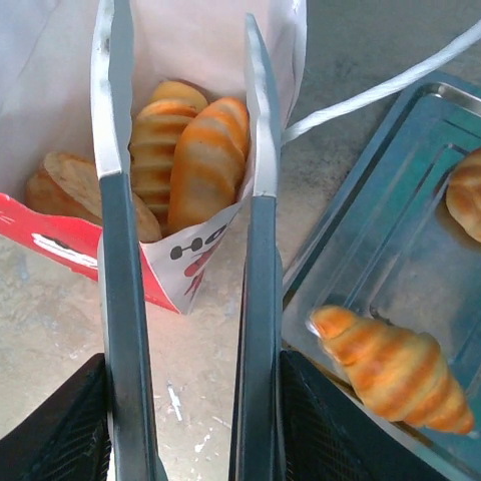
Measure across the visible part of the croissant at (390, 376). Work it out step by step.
Physical size ≈ 7.5 cm
Opposite edges: (379, 414), (404, 329)
Size in pixels = √((404 − 379)² + (414 − 329)²) = 89 px
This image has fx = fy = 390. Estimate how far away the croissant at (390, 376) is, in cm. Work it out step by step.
Distance from the camera = focal length × physical size ÷ size in pixels = 390 × 7.5 ÷ 89 = 32.9 cm
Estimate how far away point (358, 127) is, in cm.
42.1
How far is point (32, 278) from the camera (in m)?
0.418
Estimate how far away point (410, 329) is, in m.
0.367
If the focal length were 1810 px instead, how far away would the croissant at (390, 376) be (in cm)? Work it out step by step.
Distance from the camera = focal length × physical size ÷ size in pixels = 1810 × 7.5 ÷ 89 = 152.5 cm
